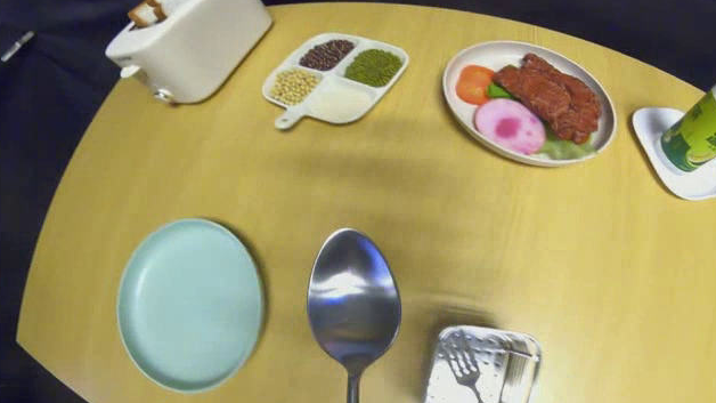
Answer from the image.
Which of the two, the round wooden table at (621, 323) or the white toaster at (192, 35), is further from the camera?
white toaster

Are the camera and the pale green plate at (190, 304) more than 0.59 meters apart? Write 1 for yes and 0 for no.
0

